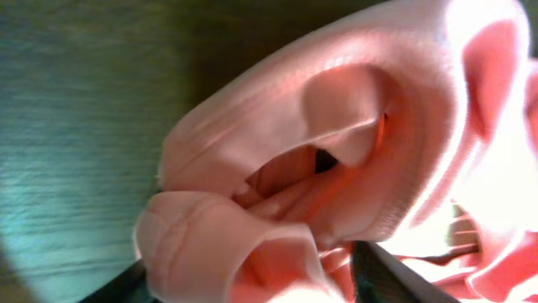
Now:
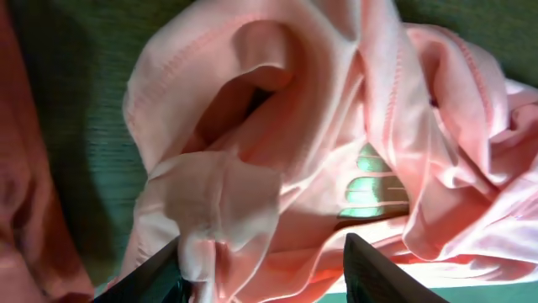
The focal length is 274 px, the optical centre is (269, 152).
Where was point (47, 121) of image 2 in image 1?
out of view
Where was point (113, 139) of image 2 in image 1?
[32, 187]
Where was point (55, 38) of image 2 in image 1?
out of view
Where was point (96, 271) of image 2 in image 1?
out of view
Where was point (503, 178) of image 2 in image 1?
out of view
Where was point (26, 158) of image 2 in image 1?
out of view
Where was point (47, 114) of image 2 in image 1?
out of view
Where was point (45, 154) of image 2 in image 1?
out of view
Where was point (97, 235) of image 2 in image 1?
out of view
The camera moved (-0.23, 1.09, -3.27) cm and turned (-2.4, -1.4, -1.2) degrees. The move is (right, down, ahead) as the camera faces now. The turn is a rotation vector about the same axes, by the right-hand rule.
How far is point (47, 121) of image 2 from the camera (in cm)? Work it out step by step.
In image 1: out of view, so can't triangulate
Estimated depth ≈ 10.3 cm
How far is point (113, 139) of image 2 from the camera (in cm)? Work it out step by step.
In image 1: (32, 187)
Lens distortion: small
Corrected for the turn = (32, 187) rotated by (2.4, 1.4, 1.2) degrees = (44, 170)
Shift in x = 44 - 113 = -69 px
Pixels from centre = 44 - 269 = -225 px
Depth = (focal length * move right - pixels from centre * move ahead) / shift = (274 * (-0.23) - (-225) * (-3.27)) / (-69) = (-63.02 - 735.75) / (-69) = -798.77 / (-69) = 11.6 cm
